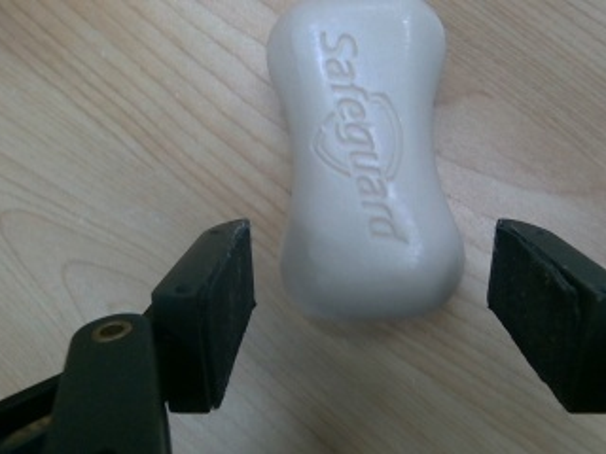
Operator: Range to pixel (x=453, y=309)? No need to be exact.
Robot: 5 inches
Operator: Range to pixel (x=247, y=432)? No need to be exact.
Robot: 5 inches
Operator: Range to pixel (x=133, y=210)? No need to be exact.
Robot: 6 inches
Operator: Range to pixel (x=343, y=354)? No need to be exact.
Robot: 5 inches
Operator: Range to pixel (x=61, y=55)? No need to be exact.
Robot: 6 inches
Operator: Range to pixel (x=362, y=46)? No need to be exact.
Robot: 4 inches
